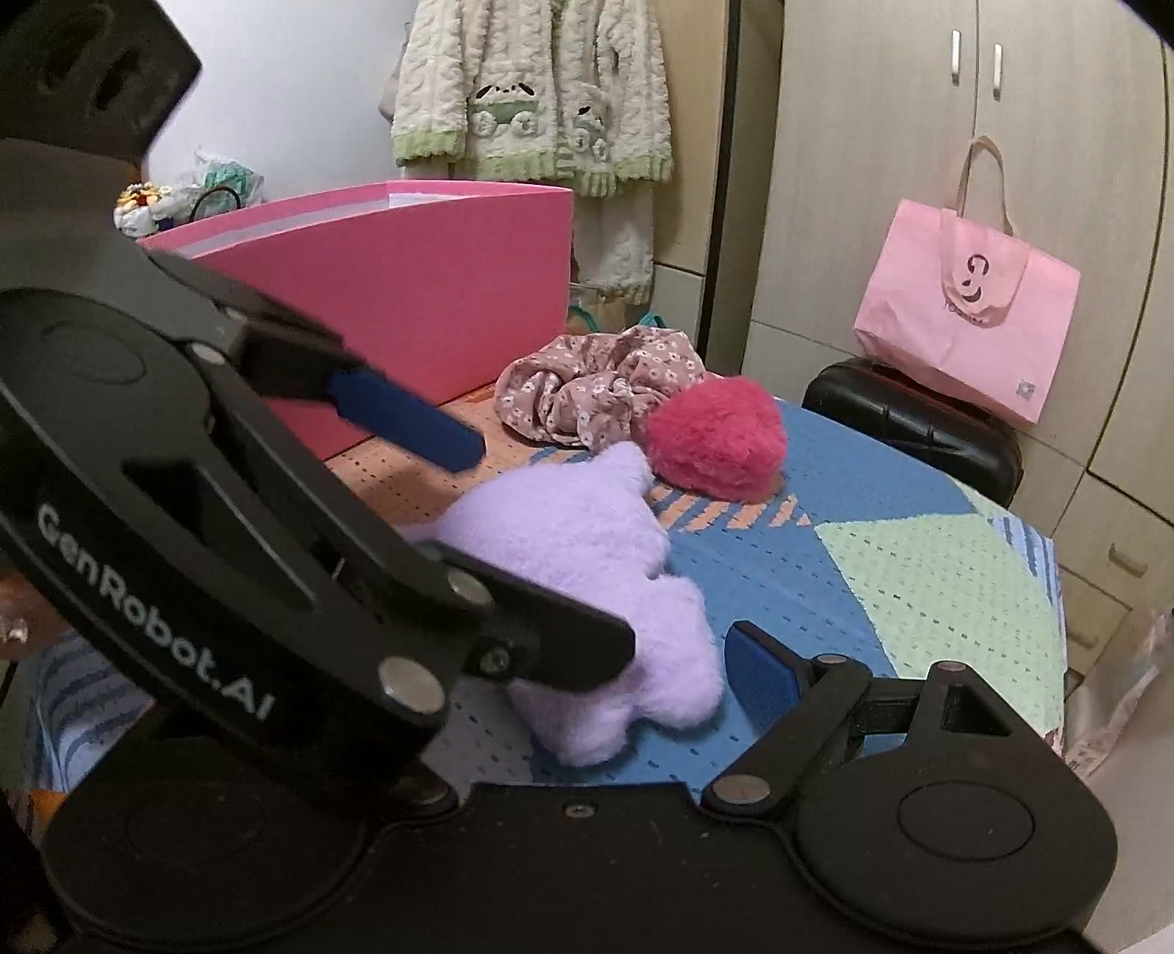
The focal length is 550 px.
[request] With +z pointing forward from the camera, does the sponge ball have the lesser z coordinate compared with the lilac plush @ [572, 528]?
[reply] no
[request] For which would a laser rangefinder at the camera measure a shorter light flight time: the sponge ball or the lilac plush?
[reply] the lilac plush
